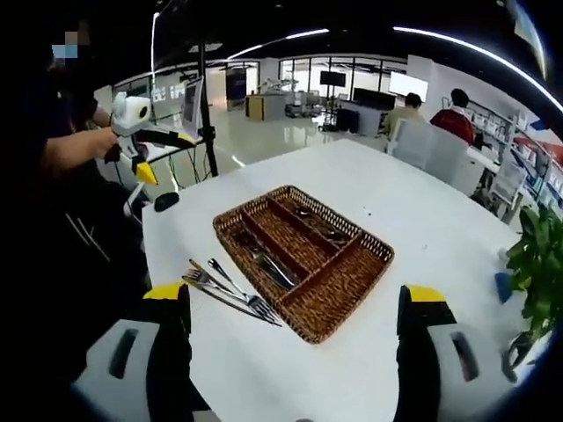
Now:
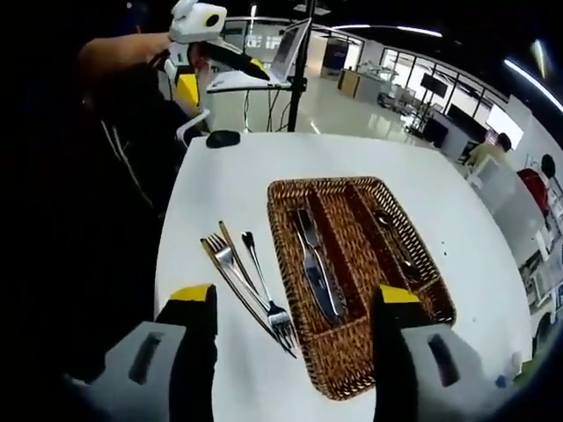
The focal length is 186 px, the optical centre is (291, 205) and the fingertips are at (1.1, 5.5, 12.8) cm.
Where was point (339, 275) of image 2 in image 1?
[284, 260]
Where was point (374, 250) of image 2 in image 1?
[304, 235]
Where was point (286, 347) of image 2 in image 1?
[271, 321]
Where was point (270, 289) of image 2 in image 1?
[242, 287]
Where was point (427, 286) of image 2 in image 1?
[352, 239]
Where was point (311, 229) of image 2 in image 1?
[253, 239]
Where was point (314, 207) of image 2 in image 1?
[250, 225]
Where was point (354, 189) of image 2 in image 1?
[274, 201]
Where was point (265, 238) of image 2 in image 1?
[224, 258]
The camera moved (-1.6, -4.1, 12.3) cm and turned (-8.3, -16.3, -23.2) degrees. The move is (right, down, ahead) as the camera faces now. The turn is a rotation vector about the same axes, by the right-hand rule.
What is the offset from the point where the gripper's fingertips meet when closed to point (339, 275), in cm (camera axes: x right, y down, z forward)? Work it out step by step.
Match in image 1: (284, 260)
Lens distortion: too large to triangulate
Depth by eye ≈ 26.0 cm
Right of the camera ≈ 7.3 cm
Down from the camera ≈ 10.6 cm
Offset = (right, down, depth) − fingertips = (7.3, 10.6, 26.0) − (1.1, 5.5, 12.8) = (6.2, 5.1, 13.2) cm
Would the fingertips close on that exact spot? no
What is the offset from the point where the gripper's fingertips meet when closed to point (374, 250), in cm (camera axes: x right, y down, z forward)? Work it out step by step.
Match in image 1: (304, 235)
Lens distortion: too large to triangulate
Depth by eye ≈ 30.5 cm
Right of the camera ≈ 14.9 cm
Down from the camera ≈ 8.1 cm
Offset = (right, down, depth) − fingertips = (14.9, 8.1, 30.5) − (1.1, 5.5, 12.8) = (13.8, 2.6, 17.7) cm
Would the fingertips close on that exact spot? no
